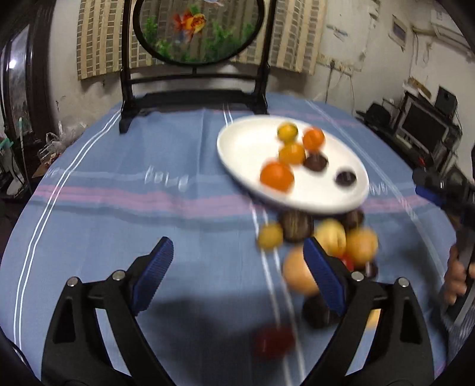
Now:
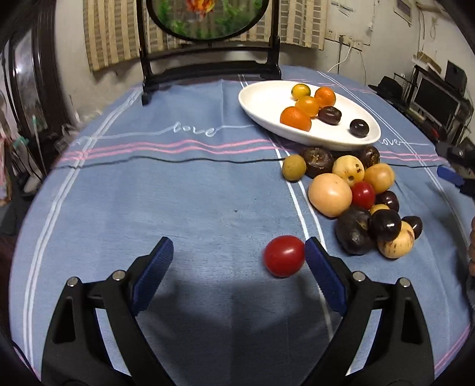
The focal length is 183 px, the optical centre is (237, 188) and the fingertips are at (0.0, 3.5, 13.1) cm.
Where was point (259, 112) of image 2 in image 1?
[237, 165]
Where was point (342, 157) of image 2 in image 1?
[323, 224]
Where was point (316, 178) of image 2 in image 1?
[293, 250]
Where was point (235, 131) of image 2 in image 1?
[210, 187]
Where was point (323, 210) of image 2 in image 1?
[296, 288]
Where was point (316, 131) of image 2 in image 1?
[299, 190]
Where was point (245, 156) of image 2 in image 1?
[218, 221]
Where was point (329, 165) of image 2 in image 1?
[309, 231]
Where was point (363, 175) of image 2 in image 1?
[344, 248]
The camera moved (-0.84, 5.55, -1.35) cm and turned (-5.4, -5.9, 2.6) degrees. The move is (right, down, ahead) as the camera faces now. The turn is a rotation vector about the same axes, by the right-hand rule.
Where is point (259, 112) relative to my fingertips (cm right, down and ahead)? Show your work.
Match in image 1: (237, 165)
Lens distortion: too large to triangulate
Depth ≈ 28.7 cm
Right of the camera ≈ 3.6 cm
Down from the camera ≈ -12.8 cm
From the fingertips = (right, down, depth) - fingertips = (3.6, -12.8, 28.7) - (0.0, 3.5, 13.1) = (3.6, -16.3, 15.6) cm
Between the fingers? no
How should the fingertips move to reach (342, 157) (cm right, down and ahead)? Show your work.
Match in image 1: (323, 224)
Lens distortion: too large to triangulate
Depth ≈ 17.8 cm
Right of the camera ≈ 11.7 cm
Down from the camera ≈ -3.4 cm
From the fingertips = (right, down, depth) - fingertips = (11.7, -3.4, 17.8) - (0.0, 3.5, 13.1) = (11.7, -6.9, 4.7) cm
Between the fingers? no
